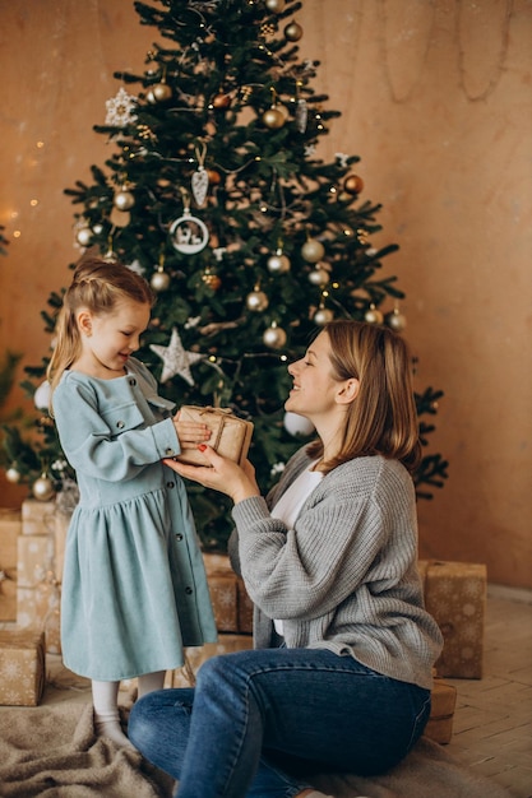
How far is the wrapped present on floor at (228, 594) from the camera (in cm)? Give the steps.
Opposite edges: (223, 555), (237, 633)
Real size ~ 24.8 cm
Size in the image = sqrt((237 - 223)**2 + (633 - 555)**2) = 79 px
Focal length ~ 940 px
Depth = focal length * real size / size in the image = 940 * 24.8 / 79 = 295.1 cm
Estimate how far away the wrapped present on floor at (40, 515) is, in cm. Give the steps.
Opposite edges: (34, 499), (34, 535)
Real size ~ 12.5 cm
Size in the image = 535 - 499 = 36 px
Depth = focal length * real size / size in the image = 940 * 12.5 / 36 = 326.4 cm
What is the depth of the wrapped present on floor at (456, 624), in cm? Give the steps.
Opposite edges: (453, 561), (453, 679)
Real size ~ 38.8 cm
Size in the image = 679 - 561 = 118 px
Depth = focal length * real size / size in the image = 940 * 38.8 / 118 = 309.1 cm
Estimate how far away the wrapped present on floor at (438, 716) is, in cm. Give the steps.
Opposite edges: (447, 681), (436, 743)
Real size ~ 16.7 cm
Size in the image = sqrt((447 - 436)**2 + (743 - 681)**2) = 63 px
Depth = focal length * real size / size in the image = 940 * 16.7 / 63 = 249.2 cm
